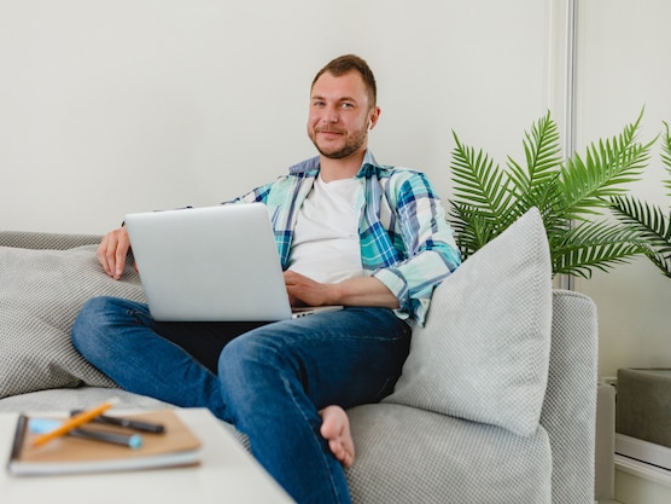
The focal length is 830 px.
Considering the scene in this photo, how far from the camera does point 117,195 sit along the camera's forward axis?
2518 mm

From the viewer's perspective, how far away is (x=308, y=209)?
2204 millimetres

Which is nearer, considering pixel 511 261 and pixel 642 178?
pixel 511 261

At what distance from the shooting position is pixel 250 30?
2699 millimetres

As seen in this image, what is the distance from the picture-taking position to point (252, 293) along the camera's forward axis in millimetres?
1637

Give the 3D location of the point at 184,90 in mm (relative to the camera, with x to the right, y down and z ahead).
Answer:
(-473, -505, 2594)

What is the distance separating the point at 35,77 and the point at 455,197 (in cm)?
144

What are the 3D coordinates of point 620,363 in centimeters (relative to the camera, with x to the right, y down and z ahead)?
(94, 37, 276)

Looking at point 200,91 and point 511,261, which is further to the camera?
point 200,91

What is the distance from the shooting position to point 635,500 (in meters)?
2.47

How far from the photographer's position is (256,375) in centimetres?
135

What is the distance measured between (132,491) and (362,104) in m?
1.75

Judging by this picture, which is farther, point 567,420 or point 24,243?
point 24,243

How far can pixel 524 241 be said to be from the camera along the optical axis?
1547 millimetres

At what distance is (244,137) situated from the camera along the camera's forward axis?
8.83ft

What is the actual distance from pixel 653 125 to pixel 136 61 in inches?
63.5

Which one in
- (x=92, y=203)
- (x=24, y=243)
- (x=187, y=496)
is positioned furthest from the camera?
(x=92, y=203)

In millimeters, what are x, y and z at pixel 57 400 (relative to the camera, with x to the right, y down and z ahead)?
(-536, 286, 1596)

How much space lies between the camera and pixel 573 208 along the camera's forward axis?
2.49 m

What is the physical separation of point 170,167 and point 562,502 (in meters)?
1.57

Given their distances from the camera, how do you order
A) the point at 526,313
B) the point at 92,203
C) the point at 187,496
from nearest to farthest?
the point at 187,496, the point at 526,313, the point at 92,203

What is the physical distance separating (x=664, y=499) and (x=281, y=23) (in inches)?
73.4

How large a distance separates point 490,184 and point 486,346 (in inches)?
45.3
